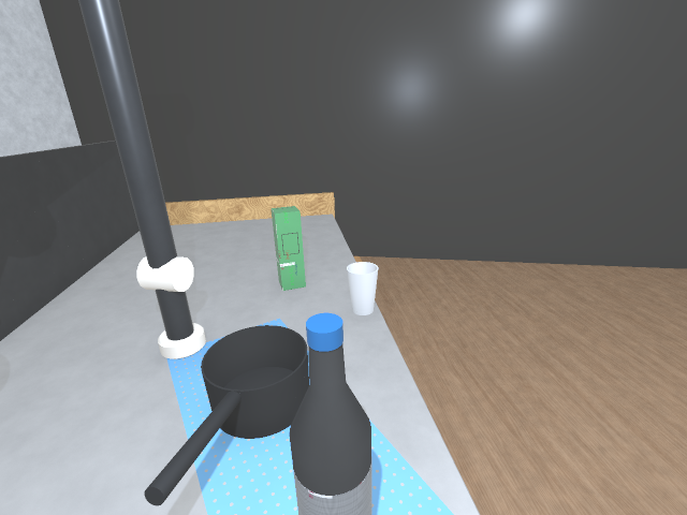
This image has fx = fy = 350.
For this image, is the bottle @ <331, 431> less than 40 centimetres away from the camera? Reply YES or NO. Answer: YES
For this image, is the cup @ <362, 287> less than 180 centimetres away from the camera? Reply YES or NO. Answer: YES
For this image, is the box @ <289, 247> less than 58 centimetres away from the camera? Reply YES or NO. Answer: NO
For this image, is the pot @ <256, 407> less than 90 centimetres away from the camera? Reply YES or NO. Answer: YES
For this image, is the surface at <295, 358> less than 40 centimetres away from the camera? Reply YES or NO. Answer: NO
